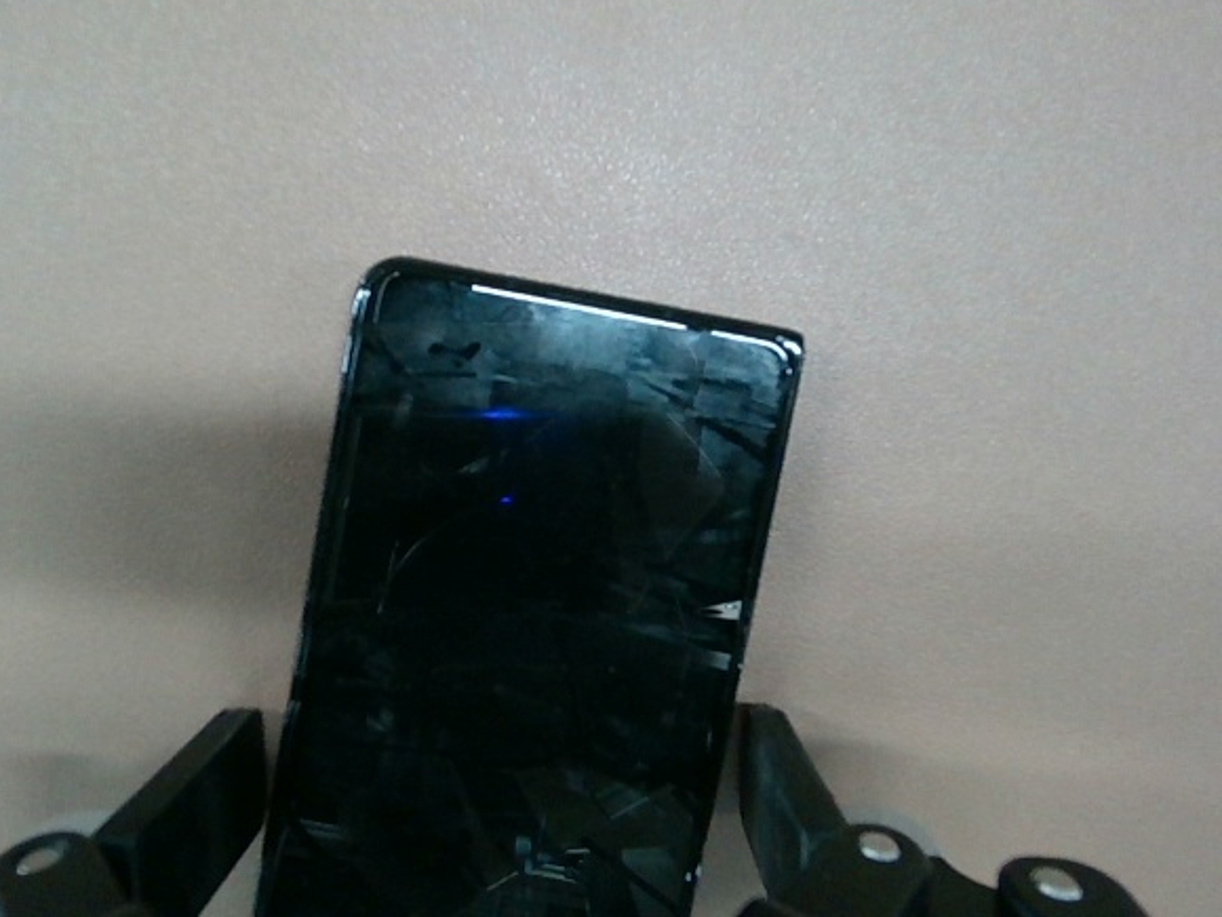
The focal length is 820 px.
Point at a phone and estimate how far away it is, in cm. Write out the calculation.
Pixel: (555, 464)
Opposite edges: (310, 583), (741, 661)
Span in the image = √((741 - 310)² + (661 - 583)²) = 438 px
True span ≈ 7.0 cm
Distance = focal length · true span / span in the image = 820 · 7.0 / 438 = 13.1 cm
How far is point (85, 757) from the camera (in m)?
0.14
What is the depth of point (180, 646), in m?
0.14
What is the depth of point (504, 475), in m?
0.13
